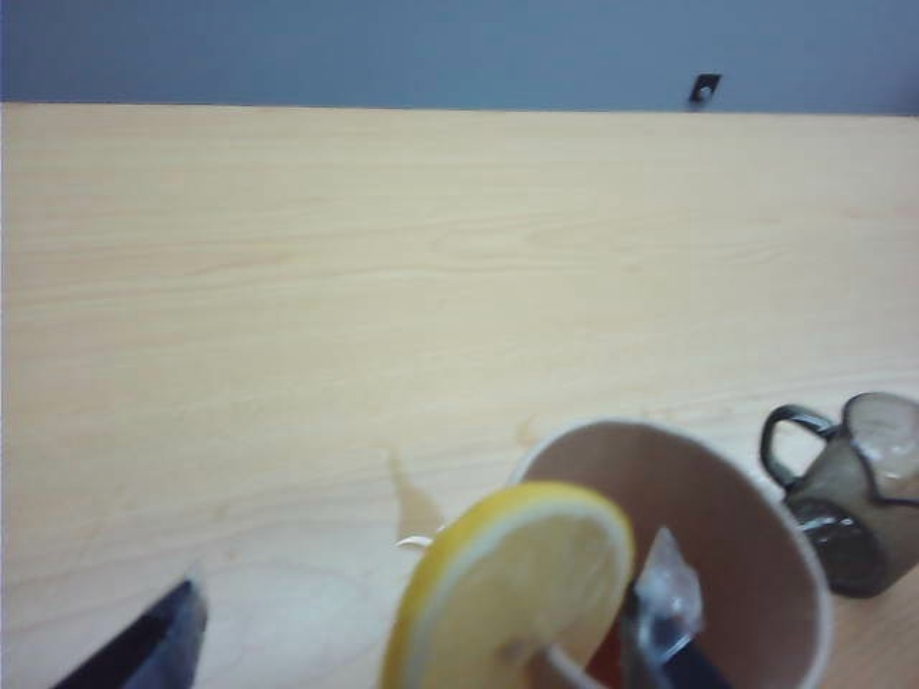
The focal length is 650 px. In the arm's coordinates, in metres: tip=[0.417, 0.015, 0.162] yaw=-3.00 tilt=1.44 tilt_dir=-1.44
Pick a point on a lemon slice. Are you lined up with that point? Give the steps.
Lemon slice: pixel (510, 589)
Spot straight below the gripper: (401, 671)
Error right in the picture: about 0.018 m
Error up in the picture: about 0.015 m
Picture right, in the arm's axes = (cos(yaw), sin(yaw)) = (cos(-3.00), sin(-3.00)) = (-0.990, -0.141)
Picture up, in the arm's axes = (-sin(yaw), cos(yaw)) = (0.141, -0.990)
Move = error right * picture right + error up * picture up = 0.018 * (-0.990, -0.141) + 0.015 * (0.141, -0.990) = (-0.016, -0.017) m
Goal = tip + move = (0.417, 0.015) + (-0.016, -0.017) = (0.401, -0.002) m
Distance to move = sqrt((-0.016)^2 + (-0.017)^2) = 0.023 m
Lined up (within 0.02 m)? 0.023 >= 0.02, so no
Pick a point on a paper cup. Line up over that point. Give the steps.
Paper cup: pixel (747, 561)
Spot straight below the gripper: (401, 671)
Error right in the picture: about 0.084 m
Error up in the picture: about 0.048 m
Picture right, in the arm's axes = (cos(yaw), sin(yaw)) = (cos(-3.00), sin(-3.00)) = (-0.990, -0.141)
Picture up, in the arm's axes = (-sin(yaw), cos(yaw)) = (0.141, -0.990)
Move = error right * picture right + error up * picture up = 0.084 * (-0.990, -0.141) + 0.048 * (0.141, -0.990) = (-0.076, -0.059) m
Goal = tip + move = (0.417, 0.015) + (-0.076, -0.059) = (0.341, -0.044) m
Distance to move = sqrt((-0.076)^2 + (-0.059)^2) = 0.096 m
Lined up to begin with (within 0.02 m)? 0.096 >= 0.02, so no
